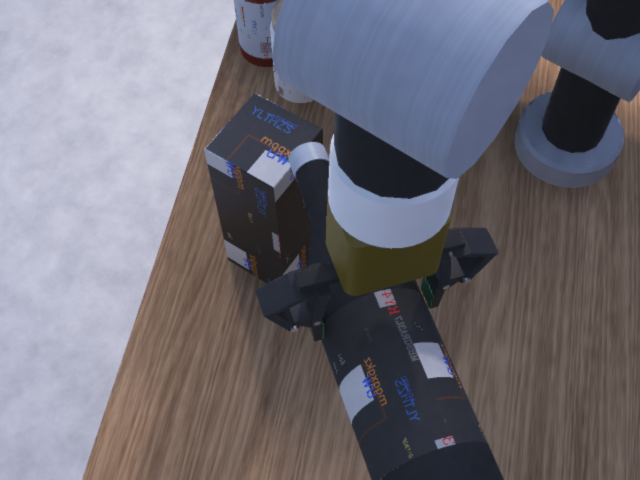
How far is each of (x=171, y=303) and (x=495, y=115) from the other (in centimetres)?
53.3

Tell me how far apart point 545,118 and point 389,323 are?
43.1 cm

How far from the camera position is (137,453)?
772 millimetres

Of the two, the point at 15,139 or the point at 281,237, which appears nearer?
the point at 281,237

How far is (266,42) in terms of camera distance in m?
0.956

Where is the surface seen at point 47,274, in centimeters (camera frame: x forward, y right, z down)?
(166.7, -53.1, 6.7)

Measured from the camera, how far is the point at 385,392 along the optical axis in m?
0.524

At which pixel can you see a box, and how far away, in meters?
(261, 188), 0.692 meters

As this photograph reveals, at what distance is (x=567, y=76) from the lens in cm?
81.4

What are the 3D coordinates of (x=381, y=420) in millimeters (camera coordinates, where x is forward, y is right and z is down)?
(519, 37, 110)

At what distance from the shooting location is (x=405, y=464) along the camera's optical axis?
0.502 meters

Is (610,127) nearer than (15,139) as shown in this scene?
Yes

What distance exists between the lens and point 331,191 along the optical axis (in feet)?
1.477

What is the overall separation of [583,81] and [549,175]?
0.126 metres

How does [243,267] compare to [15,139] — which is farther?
[15,139]

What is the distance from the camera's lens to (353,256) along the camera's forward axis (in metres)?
0.468

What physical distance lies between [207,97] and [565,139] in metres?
1.142

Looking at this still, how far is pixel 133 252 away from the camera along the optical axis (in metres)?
1.689
